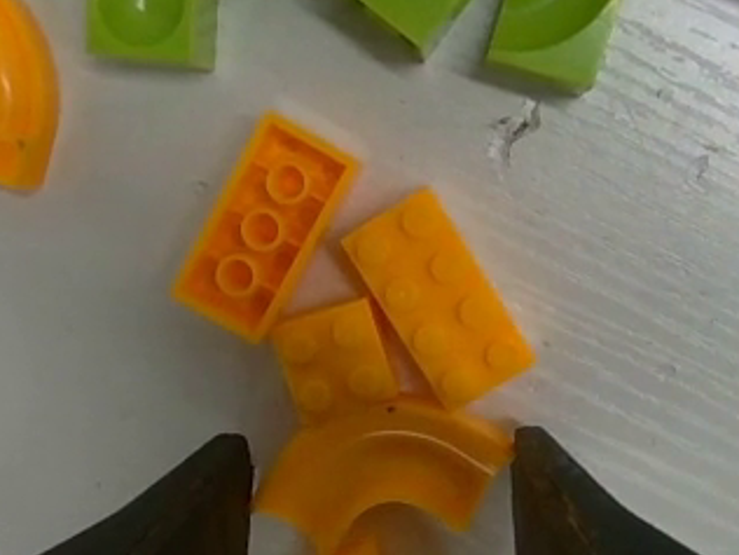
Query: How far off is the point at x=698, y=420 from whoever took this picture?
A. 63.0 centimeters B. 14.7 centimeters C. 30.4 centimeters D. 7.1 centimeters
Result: B.
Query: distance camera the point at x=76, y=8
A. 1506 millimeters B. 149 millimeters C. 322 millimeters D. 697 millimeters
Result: B.
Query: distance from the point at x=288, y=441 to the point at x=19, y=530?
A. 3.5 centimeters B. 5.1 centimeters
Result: B.
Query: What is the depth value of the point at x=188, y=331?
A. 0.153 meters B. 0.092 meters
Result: A.
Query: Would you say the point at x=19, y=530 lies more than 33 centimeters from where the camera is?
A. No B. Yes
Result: A.
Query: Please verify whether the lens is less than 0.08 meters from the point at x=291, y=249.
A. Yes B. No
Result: B.
